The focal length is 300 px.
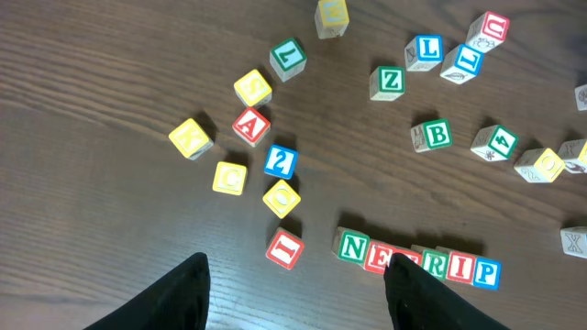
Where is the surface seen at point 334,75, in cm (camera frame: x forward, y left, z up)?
(35.3, -4.6, 10.6)

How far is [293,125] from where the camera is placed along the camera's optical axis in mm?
344

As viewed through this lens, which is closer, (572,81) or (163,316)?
(163,316)

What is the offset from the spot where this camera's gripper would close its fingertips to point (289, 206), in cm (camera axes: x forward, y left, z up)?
(21.2, 0.5, -0.9)

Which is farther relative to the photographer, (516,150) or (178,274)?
(516,150)

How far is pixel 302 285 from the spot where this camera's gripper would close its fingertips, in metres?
0.257

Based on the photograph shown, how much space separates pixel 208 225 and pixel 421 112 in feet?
0.924

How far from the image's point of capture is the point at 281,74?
1.089 feet

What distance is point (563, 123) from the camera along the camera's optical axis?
37.7 cm

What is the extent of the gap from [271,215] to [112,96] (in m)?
0.220

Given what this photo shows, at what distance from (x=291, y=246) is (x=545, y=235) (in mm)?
318

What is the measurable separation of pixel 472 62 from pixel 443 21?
74 mm

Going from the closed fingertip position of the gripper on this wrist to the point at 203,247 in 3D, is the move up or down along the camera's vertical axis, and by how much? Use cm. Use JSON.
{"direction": "down", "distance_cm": 5.6}

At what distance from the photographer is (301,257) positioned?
33.4cm

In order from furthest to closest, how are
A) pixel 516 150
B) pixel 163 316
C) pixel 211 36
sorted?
pixel 516 150
pixel 211 36
pixel 163 316

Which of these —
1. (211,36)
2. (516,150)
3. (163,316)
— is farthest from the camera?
(516,150)

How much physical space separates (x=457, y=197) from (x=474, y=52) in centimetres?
16.9

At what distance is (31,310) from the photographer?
0.999 ft

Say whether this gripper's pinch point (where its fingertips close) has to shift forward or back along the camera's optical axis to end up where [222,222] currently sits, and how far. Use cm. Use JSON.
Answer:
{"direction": "forward", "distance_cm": 23.3}

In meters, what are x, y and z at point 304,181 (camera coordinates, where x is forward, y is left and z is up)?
(0.340, -0.011, -0.019)

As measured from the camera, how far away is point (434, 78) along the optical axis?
0.365 m

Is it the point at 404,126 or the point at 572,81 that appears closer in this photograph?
the point at 404,126

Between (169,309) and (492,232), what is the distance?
397 mm

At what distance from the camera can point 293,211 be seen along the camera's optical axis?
13.25 inches

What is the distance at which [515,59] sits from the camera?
14.85 inches

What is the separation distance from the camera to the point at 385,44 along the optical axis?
0.362 m

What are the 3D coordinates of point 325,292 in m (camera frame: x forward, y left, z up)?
(0.334, -0.033, -0.143)
